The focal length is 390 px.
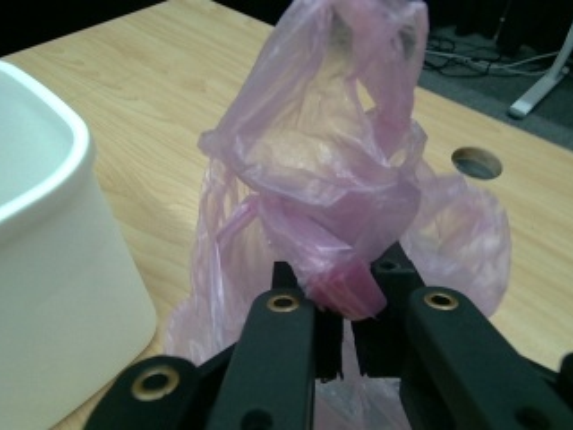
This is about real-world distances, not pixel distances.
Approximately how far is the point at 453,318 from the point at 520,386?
0.053 ft

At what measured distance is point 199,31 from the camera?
0.569 m

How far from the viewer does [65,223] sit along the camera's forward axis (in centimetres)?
15.7

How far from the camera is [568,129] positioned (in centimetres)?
146.8

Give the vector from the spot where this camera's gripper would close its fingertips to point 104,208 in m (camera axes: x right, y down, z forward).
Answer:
(-0.098, -0.009, 0.071)

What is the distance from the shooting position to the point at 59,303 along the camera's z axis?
0.178 m

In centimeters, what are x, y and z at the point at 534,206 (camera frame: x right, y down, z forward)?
(22.6, -0.7, 34.1)

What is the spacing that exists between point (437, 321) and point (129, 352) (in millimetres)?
231

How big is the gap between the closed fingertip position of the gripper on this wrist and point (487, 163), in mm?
333

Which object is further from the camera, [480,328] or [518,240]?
[518,240]

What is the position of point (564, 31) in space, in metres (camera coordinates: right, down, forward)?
(1.249, -0.824, 1.669)

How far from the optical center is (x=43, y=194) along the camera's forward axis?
0.138m

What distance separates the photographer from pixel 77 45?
1.767ft

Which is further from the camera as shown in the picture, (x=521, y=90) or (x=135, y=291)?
(x=521, y=90)

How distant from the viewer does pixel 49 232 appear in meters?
0.152

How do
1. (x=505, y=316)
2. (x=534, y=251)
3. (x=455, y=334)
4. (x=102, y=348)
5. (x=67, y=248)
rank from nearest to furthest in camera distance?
(x=455, y=334) < (x=67, y=248) < (x=102, y=348) < (x=505, y=316) < (x=534, y=251)

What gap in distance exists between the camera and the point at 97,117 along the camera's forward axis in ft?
1.412

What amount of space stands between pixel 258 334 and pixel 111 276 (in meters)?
0.161

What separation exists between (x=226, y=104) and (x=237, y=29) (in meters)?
0.194

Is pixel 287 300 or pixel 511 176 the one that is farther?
pixel 511 176

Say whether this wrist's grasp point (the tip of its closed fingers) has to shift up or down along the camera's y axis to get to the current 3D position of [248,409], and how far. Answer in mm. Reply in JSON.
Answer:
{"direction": "down", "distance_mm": 18}

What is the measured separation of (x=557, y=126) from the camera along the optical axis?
1485mm

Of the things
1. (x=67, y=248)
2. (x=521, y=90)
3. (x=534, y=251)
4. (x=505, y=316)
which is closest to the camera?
(x=67, y=248)

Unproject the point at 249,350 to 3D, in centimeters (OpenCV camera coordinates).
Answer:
(-0.6, 2.1, 6.1)

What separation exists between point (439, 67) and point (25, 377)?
76.37 inches

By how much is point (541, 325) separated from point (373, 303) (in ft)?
0.859

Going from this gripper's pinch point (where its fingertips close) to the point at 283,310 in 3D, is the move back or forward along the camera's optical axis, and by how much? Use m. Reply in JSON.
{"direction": "back", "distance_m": 0.041}
